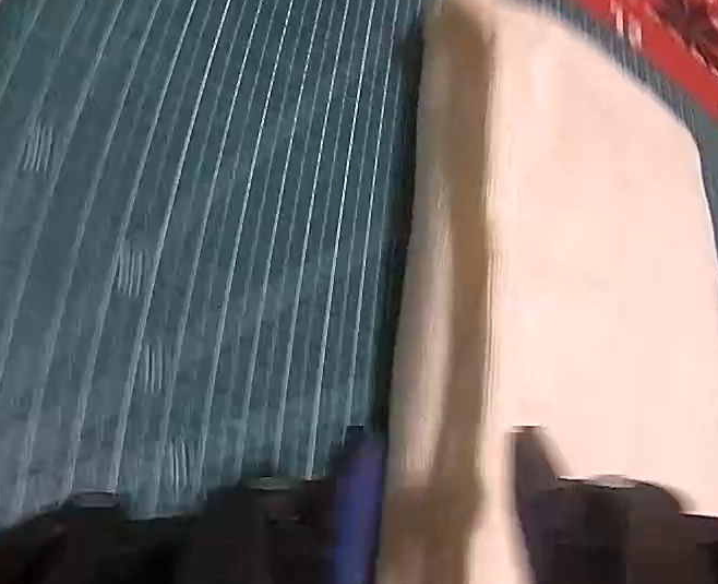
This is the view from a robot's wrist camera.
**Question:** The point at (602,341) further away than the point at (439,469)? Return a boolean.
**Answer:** true

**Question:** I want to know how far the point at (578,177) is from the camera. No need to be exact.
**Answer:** 23 cm

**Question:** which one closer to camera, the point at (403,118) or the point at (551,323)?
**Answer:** the point at (551,323)

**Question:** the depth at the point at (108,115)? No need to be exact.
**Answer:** 19 cm

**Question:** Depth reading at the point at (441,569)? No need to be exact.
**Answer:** 18 cm

